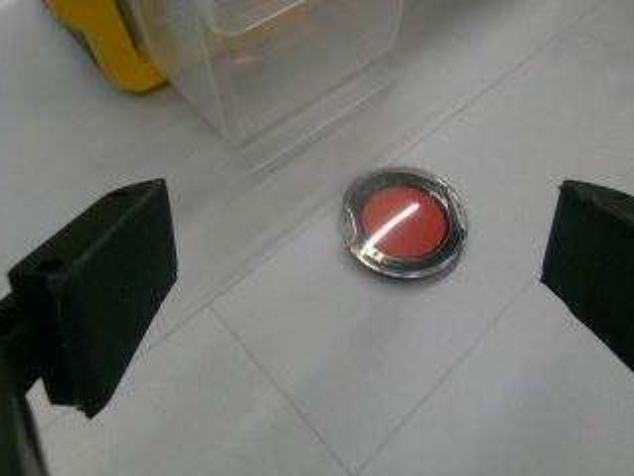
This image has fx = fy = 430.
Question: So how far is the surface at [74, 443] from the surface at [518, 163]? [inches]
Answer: 9.7 inches

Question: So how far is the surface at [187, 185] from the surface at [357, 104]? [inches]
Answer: 4.3 inches

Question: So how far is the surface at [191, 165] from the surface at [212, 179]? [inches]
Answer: 0.6 inches

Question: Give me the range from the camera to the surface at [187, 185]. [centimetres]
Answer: 22.7 centimetres

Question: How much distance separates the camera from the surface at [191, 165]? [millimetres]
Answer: 233 millimetres

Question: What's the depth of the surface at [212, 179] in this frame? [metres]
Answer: 0.229 metres

